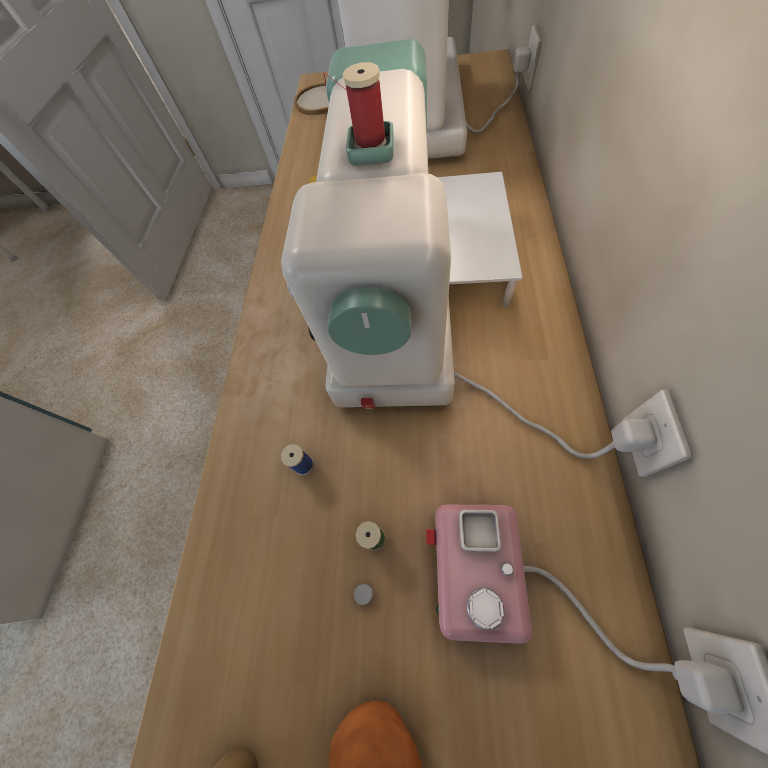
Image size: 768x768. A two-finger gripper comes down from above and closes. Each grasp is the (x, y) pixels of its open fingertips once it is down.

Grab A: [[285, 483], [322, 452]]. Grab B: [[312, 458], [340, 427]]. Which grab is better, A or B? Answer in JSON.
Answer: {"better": "A", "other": "finger_hits_object"}

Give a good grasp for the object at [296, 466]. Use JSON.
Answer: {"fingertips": [[286, 476], [311, 447]]}

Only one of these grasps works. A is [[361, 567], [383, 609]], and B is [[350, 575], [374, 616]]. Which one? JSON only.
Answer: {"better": "B", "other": "slips"}

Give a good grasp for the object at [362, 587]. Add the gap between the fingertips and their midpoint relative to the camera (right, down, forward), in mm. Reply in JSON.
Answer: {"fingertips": [[358, 575], [369, 613]], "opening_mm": 42, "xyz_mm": [-23, 243, 419]}

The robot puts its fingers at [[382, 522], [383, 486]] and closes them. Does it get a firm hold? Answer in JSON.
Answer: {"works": false, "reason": "finger_hits_object"}

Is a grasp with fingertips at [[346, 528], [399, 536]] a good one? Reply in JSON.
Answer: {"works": true}

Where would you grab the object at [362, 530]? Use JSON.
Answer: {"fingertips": [[362, 557], [380, 516]]}

